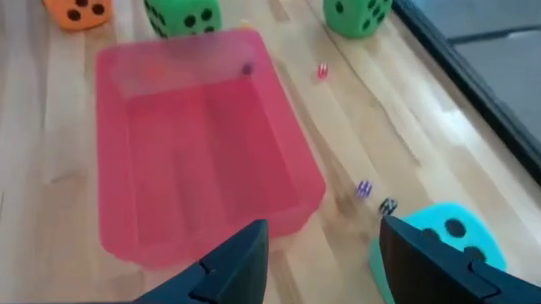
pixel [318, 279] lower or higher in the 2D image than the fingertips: lower
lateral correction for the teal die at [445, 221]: right
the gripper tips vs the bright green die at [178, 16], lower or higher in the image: lower
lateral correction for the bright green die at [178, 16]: left
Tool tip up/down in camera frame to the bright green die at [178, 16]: up
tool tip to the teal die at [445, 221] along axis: 14.2 cm
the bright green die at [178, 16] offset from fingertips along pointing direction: 36.7 cm
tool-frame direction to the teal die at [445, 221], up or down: down
